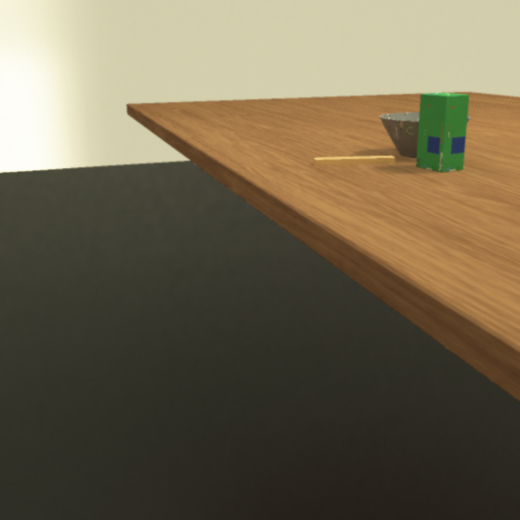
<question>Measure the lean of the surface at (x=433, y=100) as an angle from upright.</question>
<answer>around 0 deg</answer>
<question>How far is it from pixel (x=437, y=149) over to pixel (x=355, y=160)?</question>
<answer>around 4.4 inches</answer>
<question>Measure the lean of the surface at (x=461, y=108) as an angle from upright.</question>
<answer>around 0 deg</answer>
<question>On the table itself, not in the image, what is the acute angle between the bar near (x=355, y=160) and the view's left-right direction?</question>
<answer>around 5 deg</answer>
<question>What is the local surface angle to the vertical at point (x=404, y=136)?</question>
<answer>around 31 deg</answer>
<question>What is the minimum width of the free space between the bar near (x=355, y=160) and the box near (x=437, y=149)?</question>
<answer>around 1.4 inches</answer>
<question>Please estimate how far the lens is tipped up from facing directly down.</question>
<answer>around 72 deg</answer>
